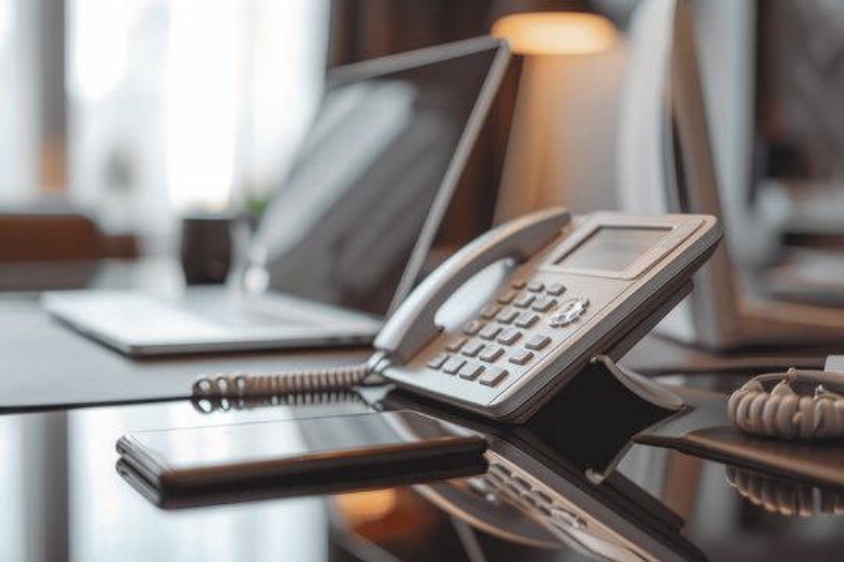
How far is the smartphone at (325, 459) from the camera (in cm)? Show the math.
Edge pixels: (121, 473), (483, 438)
True size across the view: about 17.8 cm
Size in pixels = sqrt((483 - 121)^2 + (473 - 438)^2) = 364 px
Focal length: about 1010 px
Distance = focal length * true size / size in pixels = 1010 * 17.8 / 364 = 49.4 cm
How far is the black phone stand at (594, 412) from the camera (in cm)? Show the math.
Edge pixels: (562, 459), (645, 377)
True size across the view: about 7.2 cm
Size in pixels = sqrt((645 - 562)^2 + (459 - 377)^2) = 117 px
Distance = focal length * true size / size in pixels = 1010 * 7.2 / 117 = 62.2 cm
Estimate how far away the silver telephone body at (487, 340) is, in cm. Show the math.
Edge pixels: (194, 396), (718, 221)
True size across the view: about 36.1 cm
Size in pixels = sqrt((718 - 194)^2 + (396 - 221)^2) = 552 px
Distance = focal length * true size / size in pixels = 1010 * 36.1 / 552 = 66.1 cm
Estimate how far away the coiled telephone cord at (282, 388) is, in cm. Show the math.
Edge pixels: (191, 395), (373, 377)
True size across the view: about 12.6 cm
Size in pixels = sqrt((373 - 191)^2 + (395 - 377)^2) = 183 px
Distance = focal length * true size / size in pixels = 1010 * 12.6 / 183 = 69.5 cm
